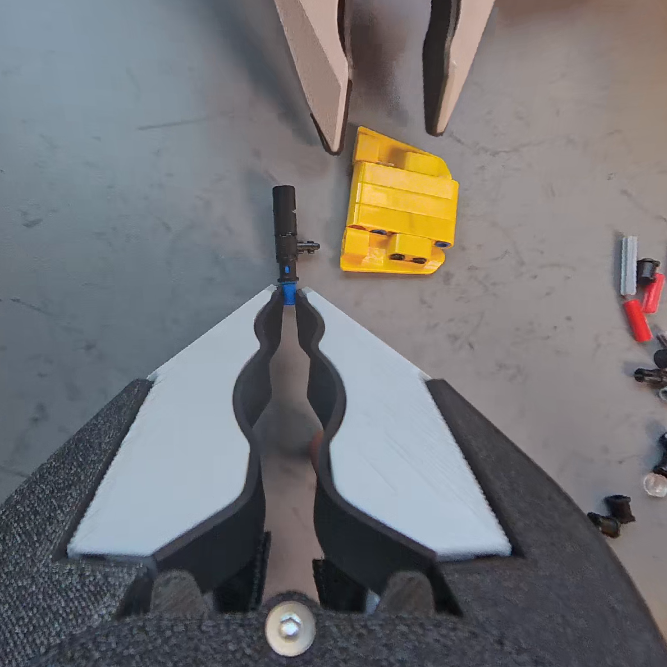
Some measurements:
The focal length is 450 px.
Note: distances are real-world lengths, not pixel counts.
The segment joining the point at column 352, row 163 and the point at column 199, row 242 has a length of 6.3 cm.
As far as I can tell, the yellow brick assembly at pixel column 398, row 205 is 15.8 cm from the camera.
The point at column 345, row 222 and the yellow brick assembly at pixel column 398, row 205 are 2.0 cm apart.
